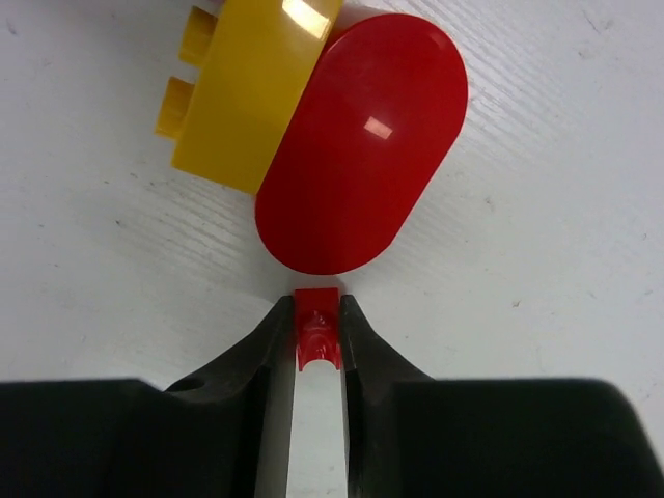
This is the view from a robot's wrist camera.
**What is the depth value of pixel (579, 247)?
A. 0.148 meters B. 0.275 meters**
A

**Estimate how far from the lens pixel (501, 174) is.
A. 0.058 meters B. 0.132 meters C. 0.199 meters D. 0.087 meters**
B

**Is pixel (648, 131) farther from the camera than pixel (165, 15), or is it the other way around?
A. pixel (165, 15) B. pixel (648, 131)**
B

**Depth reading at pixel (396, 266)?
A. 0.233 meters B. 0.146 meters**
B

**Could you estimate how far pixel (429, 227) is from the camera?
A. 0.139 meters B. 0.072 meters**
A

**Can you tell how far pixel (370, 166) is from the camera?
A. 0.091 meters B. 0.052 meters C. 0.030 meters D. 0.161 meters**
A

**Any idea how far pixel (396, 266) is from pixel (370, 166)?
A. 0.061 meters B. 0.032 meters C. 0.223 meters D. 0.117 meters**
A

